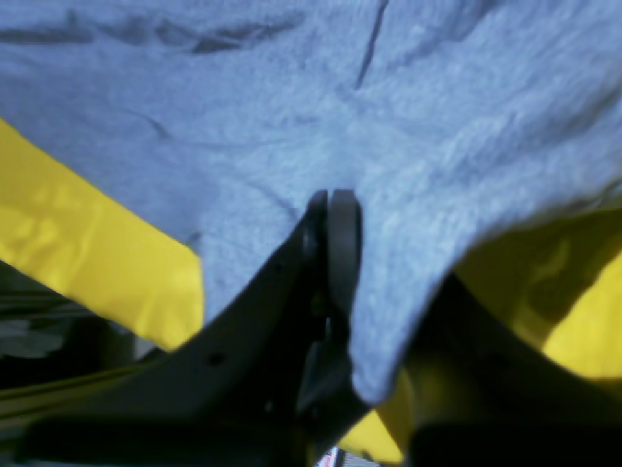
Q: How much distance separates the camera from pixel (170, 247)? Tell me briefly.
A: Roughly 281 millimetres from the viewpoint.
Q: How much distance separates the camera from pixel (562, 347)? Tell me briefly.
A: Roughly 157 millimetres from the viewpoint.
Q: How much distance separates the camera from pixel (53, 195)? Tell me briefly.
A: Roughly 355 millimetres from the viewpoint.
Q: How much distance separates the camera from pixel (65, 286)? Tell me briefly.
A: Roughly 324 millimetres from the viewpoint.
